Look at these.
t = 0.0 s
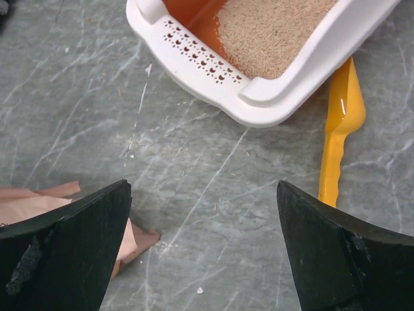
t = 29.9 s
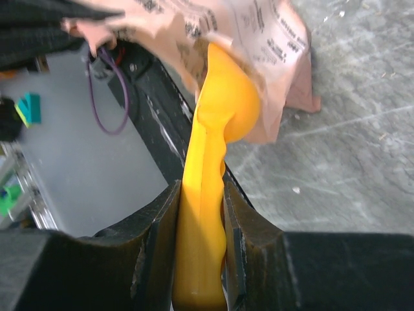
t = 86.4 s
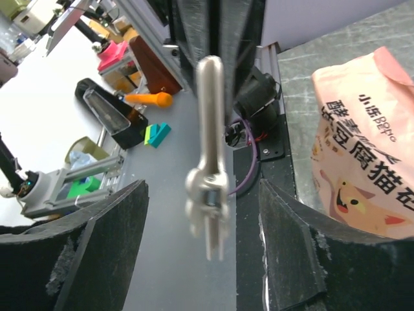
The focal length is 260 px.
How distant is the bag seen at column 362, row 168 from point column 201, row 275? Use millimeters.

334 millimetres

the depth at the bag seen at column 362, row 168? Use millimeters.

270 millimetres

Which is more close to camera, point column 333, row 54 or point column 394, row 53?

point column 394, row 53

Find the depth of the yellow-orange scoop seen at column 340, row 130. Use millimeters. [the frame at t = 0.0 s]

362 millimetres

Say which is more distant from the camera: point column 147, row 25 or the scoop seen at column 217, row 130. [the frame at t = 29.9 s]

point column 147, row 25

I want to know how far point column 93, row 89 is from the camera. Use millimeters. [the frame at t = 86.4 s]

689 millimetres

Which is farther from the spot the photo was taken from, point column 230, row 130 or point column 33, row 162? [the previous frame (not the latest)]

point column 33, row 162

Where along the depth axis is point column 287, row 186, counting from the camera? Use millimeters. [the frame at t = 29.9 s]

379 millimetres

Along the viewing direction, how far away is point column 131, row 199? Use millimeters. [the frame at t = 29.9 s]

524 millimetres

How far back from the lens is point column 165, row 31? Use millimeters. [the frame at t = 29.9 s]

196 millimetres

